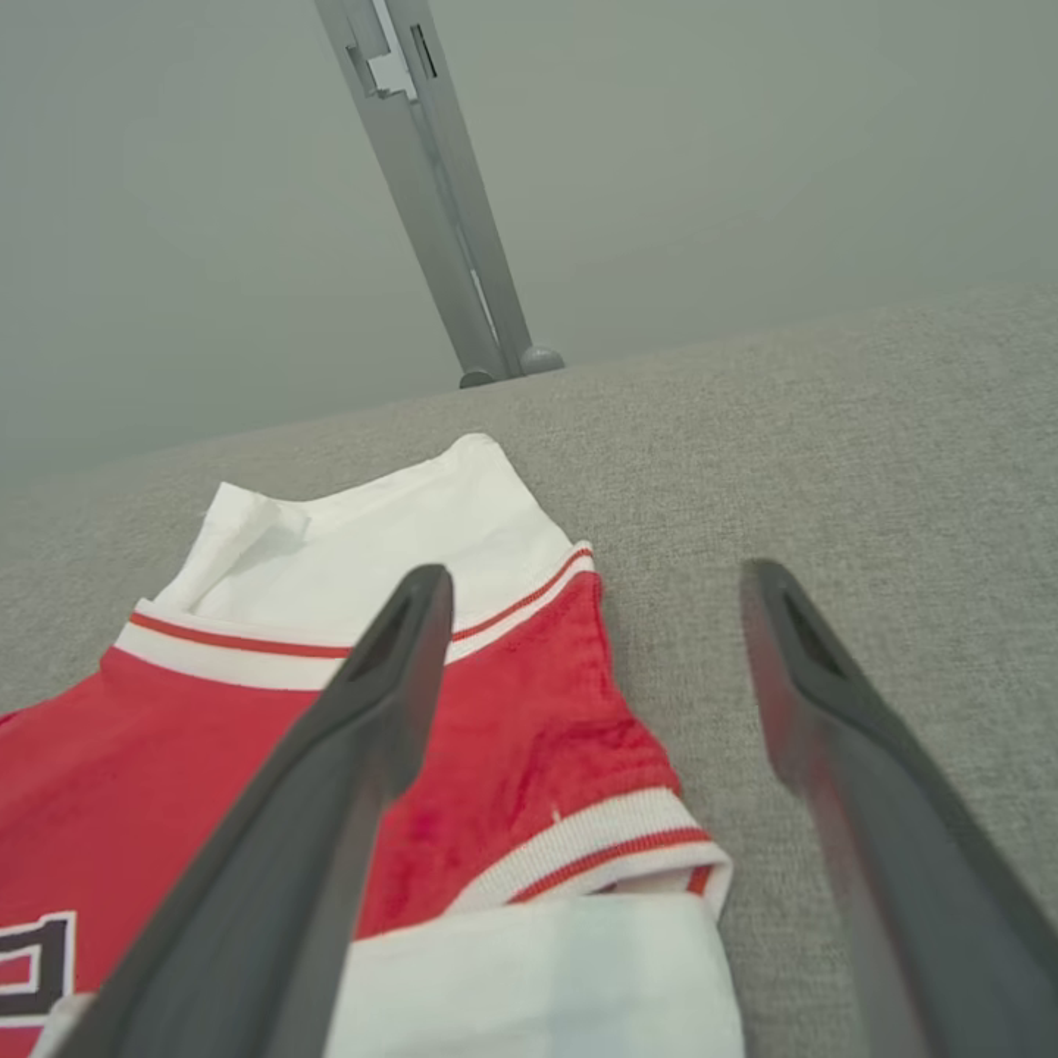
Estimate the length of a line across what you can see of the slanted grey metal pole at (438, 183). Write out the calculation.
Real size: about 7.3 cm
Endpoints: (394, 200), (477, 169)
Apparent size = sqrt((477 - 394)^2 + (200 - 169)^2) = 89 px
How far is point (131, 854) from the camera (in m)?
0.180
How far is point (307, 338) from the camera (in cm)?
68.1
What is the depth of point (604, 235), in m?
0.606
